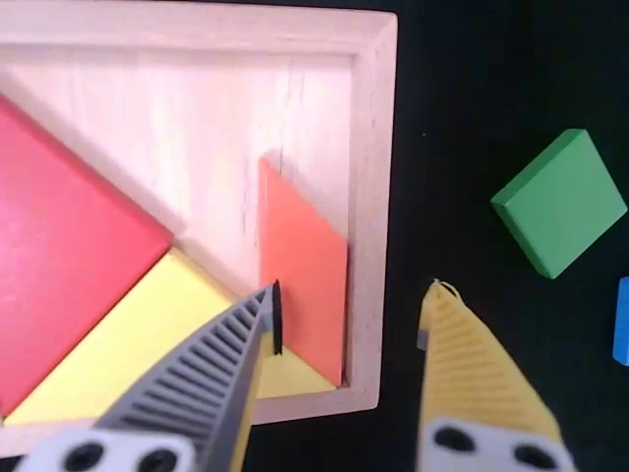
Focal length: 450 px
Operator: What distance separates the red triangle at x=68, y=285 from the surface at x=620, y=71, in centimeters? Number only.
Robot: 18.3
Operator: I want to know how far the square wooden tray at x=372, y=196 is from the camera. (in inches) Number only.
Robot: 5.3
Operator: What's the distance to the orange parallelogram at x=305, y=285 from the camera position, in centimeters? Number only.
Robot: 13.9
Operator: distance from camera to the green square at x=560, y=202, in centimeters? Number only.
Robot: 14.3
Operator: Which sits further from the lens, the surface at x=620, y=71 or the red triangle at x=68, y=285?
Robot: surface at x=620, y=71
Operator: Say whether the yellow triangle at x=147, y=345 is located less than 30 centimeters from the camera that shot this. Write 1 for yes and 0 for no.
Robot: 1
